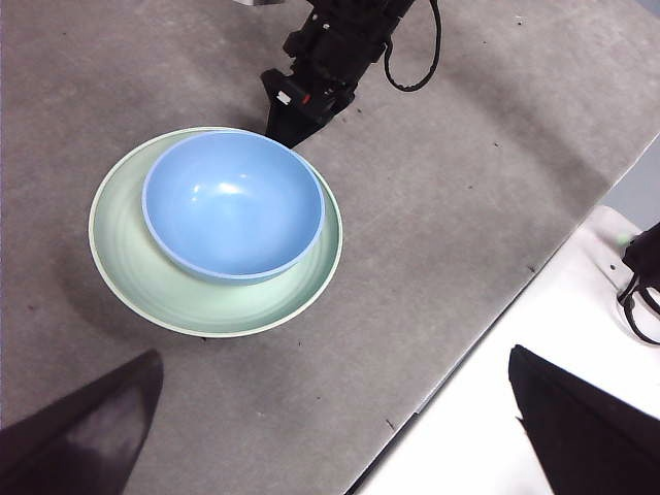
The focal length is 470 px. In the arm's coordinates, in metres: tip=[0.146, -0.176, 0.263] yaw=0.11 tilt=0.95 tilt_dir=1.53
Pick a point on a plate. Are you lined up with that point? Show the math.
Plate: at (135, 278)
Going straight down, the gripper lands at: (269, 482)
Offset right in the image ≈ -0.108 m
Offset up in the image ≈ 0.126 m
Image right, in the arm's axes = (cos(yaw), sin(yaw)) = (cos(0.11), sin(0.11)) = (0.994, 0.110)
Image up, in the arm's axes = (-sin(yaw), cos(yaw)) = (-0.110, 0.994)
Move = offset right · image right + offset up · image up = -0.108 · (0.994, 0.110) + 0.126 · (-0.110, 0.994) = (-0.121, 0.113) m
Target = tip + move = (0.146, -0.176) + (-0.121, 0.113) = (0.025, -0.063) m
Distance to move = √((-0.121)² + 0.113²) = 0.166 m
Lined up (within 0.02 m)? 0.166 ≥ 0.02, so no
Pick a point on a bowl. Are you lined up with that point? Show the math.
Bowl: at (231, 201)
Going straight down, the gripper lands at: (269, 482)
Offset right in the image ≈ -0.049 m
Offset up in the image ≈ 0.209 m
Image right, in the arm's axes = (cos(yaw), sin(yaw)) = (cos(0.11), sin(0.11)) = (0.994, 0.110)
Image up, in the arm's axes = (-sin(yaw), cos(yaw)) = (-0.110, 0.994)
Move = offset right · image right + offset up · image up = -0.049 · (0.994, 0.110) + 0.209 · (-0.110, 0.994) = (-0.072, 0.202) m
Target = tip + move = (0.146, -0.176) + (-0.072, 0.202) = (0.074, 0.026) m
Distance to move = √((-0.072)² + 0.202²) = 0.214 m
Lined up (within 0.02 m)? 0.214 ≥ 0.02, so no
